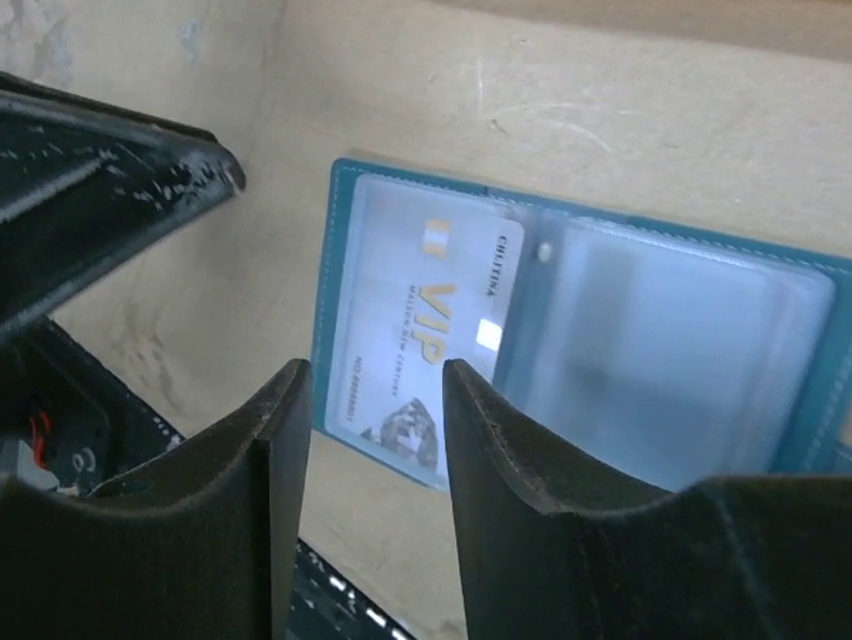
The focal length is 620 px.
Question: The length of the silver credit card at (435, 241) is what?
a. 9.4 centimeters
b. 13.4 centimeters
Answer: a

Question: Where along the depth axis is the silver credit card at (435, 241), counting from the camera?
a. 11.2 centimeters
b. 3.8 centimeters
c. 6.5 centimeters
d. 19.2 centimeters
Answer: d

